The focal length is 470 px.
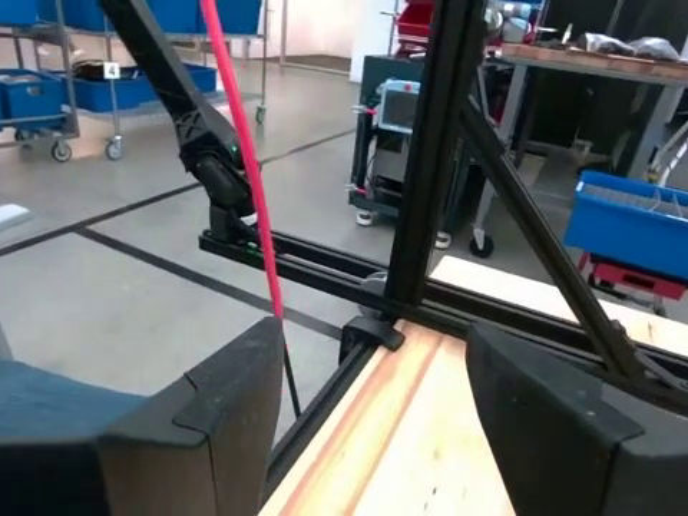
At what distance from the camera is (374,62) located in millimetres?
2176

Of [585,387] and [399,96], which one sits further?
[399,96]

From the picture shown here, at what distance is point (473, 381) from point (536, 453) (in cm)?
2.4

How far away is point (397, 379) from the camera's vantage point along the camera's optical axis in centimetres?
42.2

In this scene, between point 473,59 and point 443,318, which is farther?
point 443,318

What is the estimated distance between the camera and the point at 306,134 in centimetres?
413.2

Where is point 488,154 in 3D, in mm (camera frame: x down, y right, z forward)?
(-90, 125, 405)

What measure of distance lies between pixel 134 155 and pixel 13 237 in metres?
1.35

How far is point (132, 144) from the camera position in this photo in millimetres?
3491

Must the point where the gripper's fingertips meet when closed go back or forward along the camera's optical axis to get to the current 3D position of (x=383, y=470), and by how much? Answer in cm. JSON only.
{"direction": "forward", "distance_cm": 22.5}

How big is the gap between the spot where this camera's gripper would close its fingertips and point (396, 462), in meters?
0.27

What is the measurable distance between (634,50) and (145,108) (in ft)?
9.68

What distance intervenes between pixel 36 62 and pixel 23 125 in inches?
22.08

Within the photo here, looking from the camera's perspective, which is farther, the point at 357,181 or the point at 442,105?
the point at 357,181

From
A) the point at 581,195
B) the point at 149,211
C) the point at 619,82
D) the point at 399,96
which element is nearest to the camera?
the point at 581,195

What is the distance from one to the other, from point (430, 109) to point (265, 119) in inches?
170.04

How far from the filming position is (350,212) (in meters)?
2.71

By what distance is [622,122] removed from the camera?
9.024 ft

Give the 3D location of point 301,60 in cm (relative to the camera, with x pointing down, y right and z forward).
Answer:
(-247.7, -53.4, 581.9)

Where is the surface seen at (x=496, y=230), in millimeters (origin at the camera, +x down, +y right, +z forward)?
(-158, 863, 2645)

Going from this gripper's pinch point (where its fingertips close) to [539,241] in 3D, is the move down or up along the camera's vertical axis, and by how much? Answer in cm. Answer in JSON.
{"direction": "up", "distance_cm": 3.4}

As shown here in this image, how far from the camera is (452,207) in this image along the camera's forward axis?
7.627 feet

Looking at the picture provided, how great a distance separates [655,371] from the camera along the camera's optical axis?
424 mm

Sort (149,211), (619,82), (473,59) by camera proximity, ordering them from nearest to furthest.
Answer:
(473,59) < (149,211) < (619,82)

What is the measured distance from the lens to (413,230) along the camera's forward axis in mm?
461

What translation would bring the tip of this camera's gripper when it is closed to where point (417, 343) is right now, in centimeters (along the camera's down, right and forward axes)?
(6.8, 6.6, 36.4)

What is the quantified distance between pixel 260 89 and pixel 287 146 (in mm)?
1336
